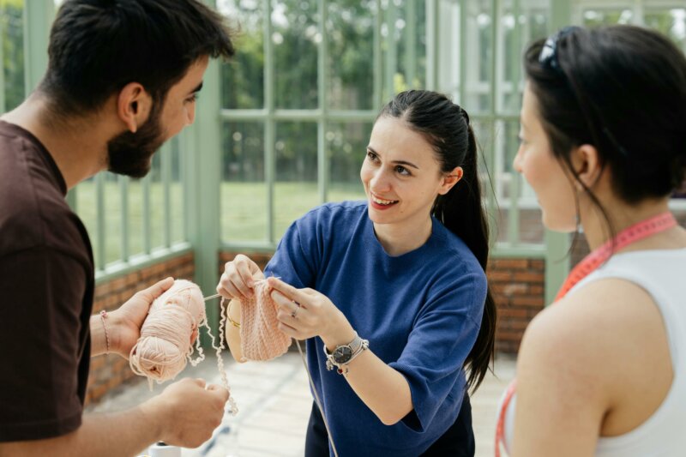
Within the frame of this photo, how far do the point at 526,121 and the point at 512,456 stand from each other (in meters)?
0.48

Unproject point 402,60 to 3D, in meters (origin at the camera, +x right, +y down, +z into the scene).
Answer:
(0.49, -1.37, 6.64)

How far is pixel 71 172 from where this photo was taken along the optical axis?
135 centimetres

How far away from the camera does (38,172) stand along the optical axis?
4.04 ft

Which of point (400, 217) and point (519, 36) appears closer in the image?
point (400, 217)

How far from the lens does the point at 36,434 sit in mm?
1167

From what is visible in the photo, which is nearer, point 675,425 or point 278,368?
point 675,425

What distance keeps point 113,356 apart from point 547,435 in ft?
13.1

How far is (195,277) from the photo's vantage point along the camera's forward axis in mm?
5789

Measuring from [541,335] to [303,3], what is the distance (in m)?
5.32

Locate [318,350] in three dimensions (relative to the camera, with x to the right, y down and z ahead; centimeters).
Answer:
(-6, 30, 199)

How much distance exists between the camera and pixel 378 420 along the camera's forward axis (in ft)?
6.17

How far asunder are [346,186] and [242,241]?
1039mm

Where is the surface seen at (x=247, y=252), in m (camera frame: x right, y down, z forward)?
(-0.68, 0.17, 5.75)

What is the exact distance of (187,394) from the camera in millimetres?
1415

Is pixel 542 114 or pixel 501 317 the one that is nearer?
pixel 542 114

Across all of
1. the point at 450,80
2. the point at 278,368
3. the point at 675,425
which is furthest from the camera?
the point at 450,80

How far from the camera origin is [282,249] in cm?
208

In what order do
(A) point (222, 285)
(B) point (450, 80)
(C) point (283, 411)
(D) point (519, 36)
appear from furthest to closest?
1. (B) point (450, 80)
2. (D) point (519, 36)
3. (C) point (283, 411)
4. (A) point (222, 285)

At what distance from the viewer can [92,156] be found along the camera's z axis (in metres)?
1.37

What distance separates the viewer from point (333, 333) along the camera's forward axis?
5.62 ft

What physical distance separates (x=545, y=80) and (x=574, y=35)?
7 centimetres

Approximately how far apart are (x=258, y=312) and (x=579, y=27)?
3.23 feet
